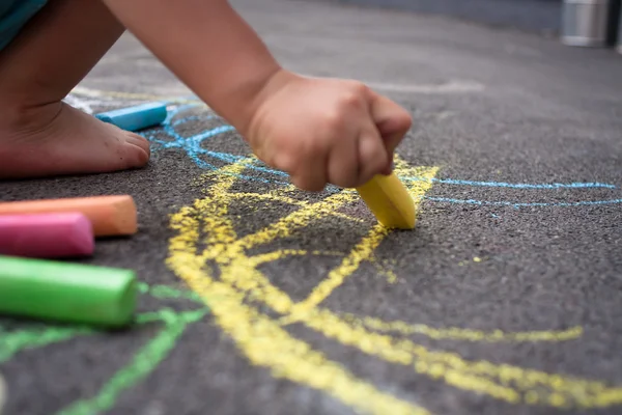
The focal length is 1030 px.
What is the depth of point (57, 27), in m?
0.677
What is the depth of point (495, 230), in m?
0.626
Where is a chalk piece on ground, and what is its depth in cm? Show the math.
Position in the image: (136, 116)
Edge pixels: (95, 116), (166, 113)
Span in the image = √((166 − 95)² + (116 − 113)²) = 71 px
Real span ≈ 5.6 cm
Depth = focal length × real span ÷ span in the image = 1030 × 5.6 ÷ 71 = 81.2 cm
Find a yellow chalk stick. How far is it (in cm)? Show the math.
Position in the image: (389, 201)
Edge pixels: (369, 181), (413, 227)
Span in the image = √((413 − 369)² + (227 − 181)²) = 64 px
Real span ≈ 3.7 cm
Depth = focal length × real span ÷ span in the image = 1030 × 3.7 ÷ 64 = 59.5 cm
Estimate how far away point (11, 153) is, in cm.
67.5
